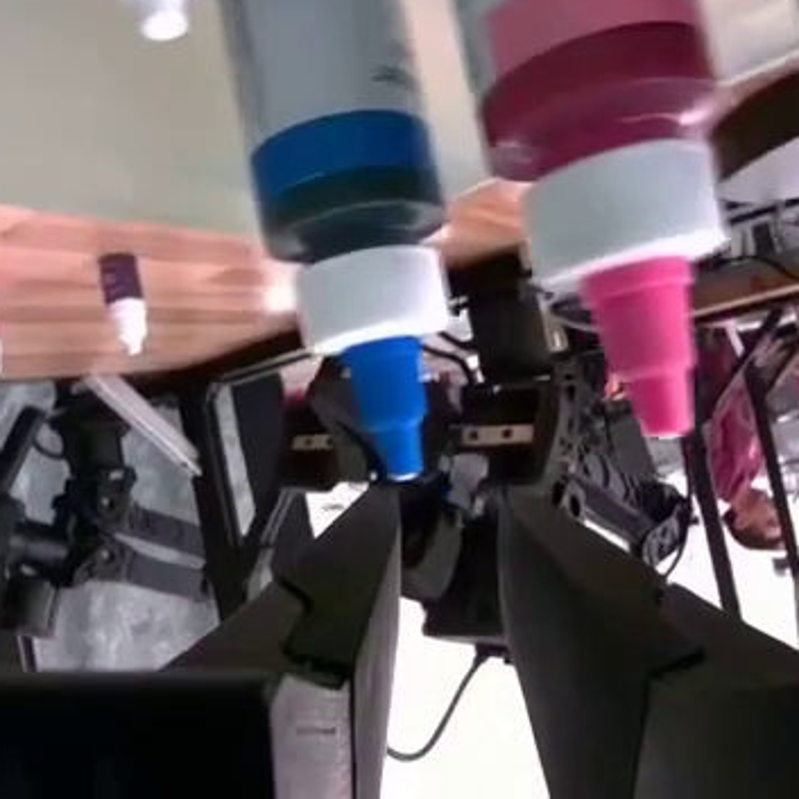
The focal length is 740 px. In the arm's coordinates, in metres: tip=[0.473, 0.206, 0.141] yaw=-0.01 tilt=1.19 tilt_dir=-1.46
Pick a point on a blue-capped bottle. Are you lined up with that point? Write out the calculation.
Blue-capped bottle: pixel (340, 188)
Where the gripper would land, going straight down: above the image
Gap right in the image ≈ -0.003 m
Gap up in the image ≈ -0.010 m
Image right, in the arm's axes = (cos(yaw), sin(yaw)) = (cos(-0.01), sin(-0.01)) = (1.000, -0.010)
Image up, in the arm's axes = (-sin(yaw), cos(yaw)) = (0.010, 1.000)
Move = gap right * image right + gap up * image up = -0.003 * (1.000, -0.010) + (-0.010) * (0.010, 1.000) = (-0.003, -0.010) m
Target = tip + move = (0.473, 0.206) + (-0.003, -0.010) = (0.470, 0.196) m
Distance to move = sqrt((-0.003)^2 + (-0.010)^2) = 0.010 m
Lined up (within 0.02 m)? 0.010 < 0.02, so yes
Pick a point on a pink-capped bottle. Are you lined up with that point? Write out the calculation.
Pink-capped bottle: pixel (614, 152)
Where the gripper would land, going straight down: above the image
Gap right in the image ≈ 0.033 m
Gap up in the image ≈ 0.014 m, ignoring height (the point only appears below the landing spot because of the viewpoint)
Image right, in the arm's axes = (cos(yaw), sin(yaw)) = (cos(-0.01), sin(-0.01)) = (1.000, -0.010)
Image up, in the arm's axes = (-sin(yaw), cos(yaw)) = (0.010, 1.000)
Move = gap right * image right + gap up * image up = 0.033 * (1.000, -0.010) + 0.014 * (0.010, 1.000) = (0.033, 0.014) m
Target = tip + move = (0.473, 0.206) + (0.033, 0.014) = (0.506, 0.220) m
Distance to move = sqrt(0.033^2 + 0.014^2) = 0.036 m
Lined up (within 0.02 m)? 0.036 >= 0.02, so no
